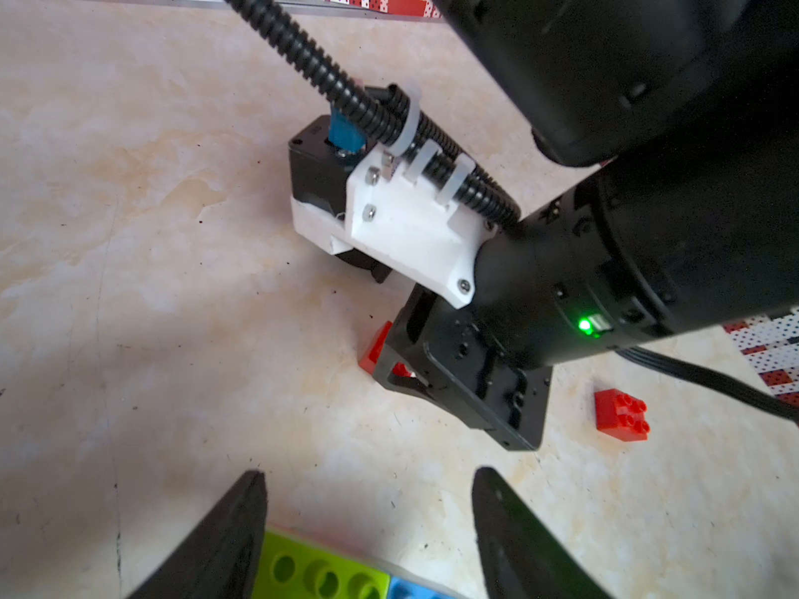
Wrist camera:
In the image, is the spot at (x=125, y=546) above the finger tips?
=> No
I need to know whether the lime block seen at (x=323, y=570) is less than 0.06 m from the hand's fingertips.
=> Yes
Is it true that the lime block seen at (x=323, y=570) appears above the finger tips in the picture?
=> No
